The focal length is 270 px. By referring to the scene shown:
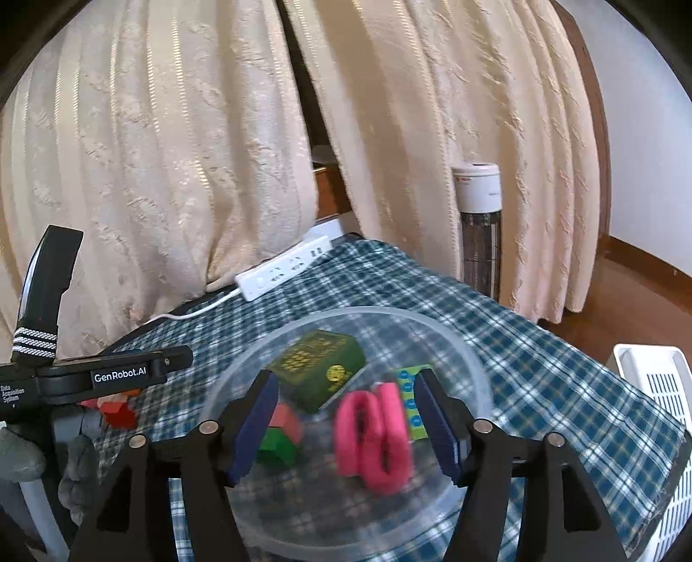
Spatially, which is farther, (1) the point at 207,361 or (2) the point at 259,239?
(2) the point at 259,239

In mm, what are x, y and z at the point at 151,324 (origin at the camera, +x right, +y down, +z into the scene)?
(-436, 45, 472)

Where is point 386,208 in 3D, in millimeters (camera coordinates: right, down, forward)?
(83, -208, 552)

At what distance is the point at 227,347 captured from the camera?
33.1cm

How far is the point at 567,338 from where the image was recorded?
0.980 metres

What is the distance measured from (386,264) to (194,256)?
13.36 inches

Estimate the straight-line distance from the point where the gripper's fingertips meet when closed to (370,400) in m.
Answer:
0.063

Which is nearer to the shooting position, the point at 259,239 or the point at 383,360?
the point at 383,360

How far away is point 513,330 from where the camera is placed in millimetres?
222

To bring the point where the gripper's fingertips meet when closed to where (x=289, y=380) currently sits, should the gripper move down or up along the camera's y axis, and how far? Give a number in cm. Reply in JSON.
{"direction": "down", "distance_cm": 2.2}

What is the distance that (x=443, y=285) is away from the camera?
322mm

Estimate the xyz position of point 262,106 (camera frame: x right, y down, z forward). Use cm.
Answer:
(-12.8, -29.7, 30.5)

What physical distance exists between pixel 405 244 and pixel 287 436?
489mm

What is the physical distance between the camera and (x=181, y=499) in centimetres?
14.8

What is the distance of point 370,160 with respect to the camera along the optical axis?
50.1 centimetres

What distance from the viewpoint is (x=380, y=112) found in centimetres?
41.0

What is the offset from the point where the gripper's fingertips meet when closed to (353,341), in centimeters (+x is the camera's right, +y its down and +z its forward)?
(0.3, -0.6, 8.4)

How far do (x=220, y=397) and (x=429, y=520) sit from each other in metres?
0.195

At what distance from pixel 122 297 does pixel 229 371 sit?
42.8cm

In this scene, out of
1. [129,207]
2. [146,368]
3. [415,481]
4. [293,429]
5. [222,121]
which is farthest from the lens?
[222,121]

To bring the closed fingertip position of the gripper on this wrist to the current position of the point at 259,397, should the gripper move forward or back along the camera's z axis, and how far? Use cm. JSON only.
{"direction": "back", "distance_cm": 3.4}

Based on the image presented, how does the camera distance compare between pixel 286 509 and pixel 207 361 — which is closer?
pixel 286 509

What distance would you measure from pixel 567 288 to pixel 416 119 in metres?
1.154

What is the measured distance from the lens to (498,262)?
591 millimetres

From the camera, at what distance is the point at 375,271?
405 mm

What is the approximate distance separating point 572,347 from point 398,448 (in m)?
0.187

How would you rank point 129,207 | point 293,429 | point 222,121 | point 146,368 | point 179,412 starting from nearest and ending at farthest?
point 146,368 < point 293,429 < point 179,412 < point 129,207 < point 222,121
